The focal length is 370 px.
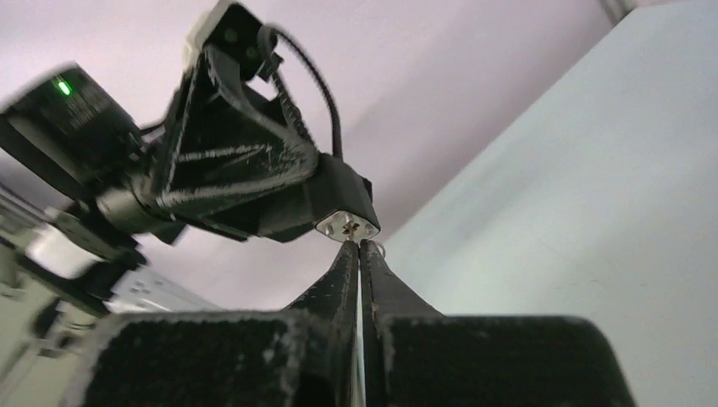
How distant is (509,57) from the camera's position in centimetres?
68.4

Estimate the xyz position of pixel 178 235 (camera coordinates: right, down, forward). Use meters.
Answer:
(-0.152, 0.025, 0.299)

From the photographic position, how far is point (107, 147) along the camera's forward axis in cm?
22.9

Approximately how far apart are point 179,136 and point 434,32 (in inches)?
23.33

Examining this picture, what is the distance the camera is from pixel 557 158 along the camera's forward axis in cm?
50.8

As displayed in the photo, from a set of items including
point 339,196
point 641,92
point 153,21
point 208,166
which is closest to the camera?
point 339,196

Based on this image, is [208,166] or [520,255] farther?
[520,255]

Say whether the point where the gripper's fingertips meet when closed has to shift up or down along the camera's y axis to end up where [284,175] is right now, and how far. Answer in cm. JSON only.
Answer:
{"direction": "up", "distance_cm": 3.0}

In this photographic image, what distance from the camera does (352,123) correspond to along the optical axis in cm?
70.1

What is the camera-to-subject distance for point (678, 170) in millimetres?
363

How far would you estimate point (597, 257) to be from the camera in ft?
1.20

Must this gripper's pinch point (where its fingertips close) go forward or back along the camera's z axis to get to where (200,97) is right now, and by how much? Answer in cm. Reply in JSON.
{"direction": "forward", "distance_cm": 4.5}

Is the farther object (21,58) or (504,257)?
(21,58)

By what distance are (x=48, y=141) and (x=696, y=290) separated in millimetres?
466

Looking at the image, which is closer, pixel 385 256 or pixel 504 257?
pixel 504 257

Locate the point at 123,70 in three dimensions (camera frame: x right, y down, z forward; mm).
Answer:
(-410, -231, 620)

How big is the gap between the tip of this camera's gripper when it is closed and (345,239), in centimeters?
0.8

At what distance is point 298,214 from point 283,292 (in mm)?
682

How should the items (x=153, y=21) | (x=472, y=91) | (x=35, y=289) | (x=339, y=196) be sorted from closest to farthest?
(x=339, y=196)
(x=153, y=21)
(x=472, y=91)
(x=35, y=289)

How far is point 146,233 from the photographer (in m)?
0.27

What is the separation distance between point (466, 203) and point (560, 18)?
400 millimetres

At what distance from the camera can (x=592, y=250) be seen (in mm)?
373

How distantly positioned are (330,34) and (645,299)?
0.58 meters

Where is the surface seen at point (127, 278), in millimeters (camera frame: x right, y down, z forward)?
(-307, 96, 474)

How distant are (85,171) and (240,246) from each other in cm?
56.3

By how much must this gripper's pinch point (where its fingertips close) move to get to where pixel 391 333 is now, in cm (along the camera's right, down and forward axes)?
(0.3, -0.4, -11.3)

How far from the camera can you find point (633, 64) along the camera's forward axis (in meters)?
0.52
